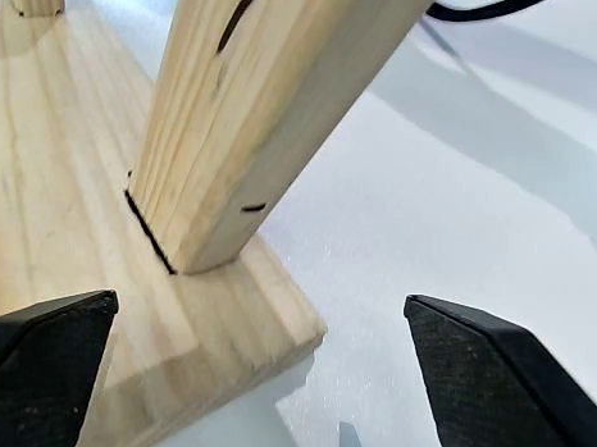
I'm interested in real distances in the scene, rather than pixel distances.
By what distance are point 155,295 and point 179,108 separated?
0.169ft

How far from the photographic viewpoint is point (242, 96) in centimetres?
7.7

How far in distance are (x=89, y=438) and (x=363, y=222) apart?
0.132 m

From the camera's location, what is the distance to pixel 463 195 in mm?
198

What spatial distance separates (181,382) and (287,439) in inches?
1.73

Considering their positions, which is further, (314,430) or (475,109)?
(475,109)

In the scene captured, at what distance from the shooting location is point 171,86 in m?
0.086

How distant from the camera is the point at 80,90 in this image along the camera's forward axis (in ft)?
0.528

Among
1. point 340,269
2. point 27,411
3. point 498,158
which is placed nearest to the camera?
point 27,411

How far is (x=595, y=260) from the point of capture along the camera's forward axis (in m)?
0.189

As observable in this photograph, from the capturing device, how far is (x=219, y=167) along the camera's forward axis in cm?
8.6

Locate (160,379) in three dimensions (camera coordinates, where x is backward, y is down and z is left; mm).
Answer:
(-88, 38, 33)

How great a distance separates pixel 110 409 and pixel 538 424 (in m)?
0.083

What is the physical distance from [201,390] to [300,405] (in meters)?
0.042

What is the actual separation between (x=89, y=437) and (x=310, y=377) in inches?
2.69

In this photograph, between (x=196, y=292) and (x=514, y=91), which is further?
(x=514, y=91)

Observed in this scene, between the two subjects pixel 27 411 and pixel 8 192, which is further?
pixel 8 192

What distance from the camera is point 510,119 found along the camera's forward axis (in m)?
0.247

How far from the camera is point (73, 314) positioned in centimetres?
7.7

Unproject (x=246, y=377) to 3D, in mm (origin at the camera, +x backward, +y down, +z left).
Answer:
(-97, 40, 14)

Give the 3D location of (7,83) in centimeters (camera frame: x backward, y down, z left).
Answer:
(-15.6, -5.6, 11.7)

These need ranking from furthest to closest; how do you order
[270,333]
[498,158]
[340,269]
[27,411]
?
[498,158], [340,269], [270,333], [27,411]

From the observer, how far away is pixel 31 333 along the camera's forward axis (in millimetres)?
65
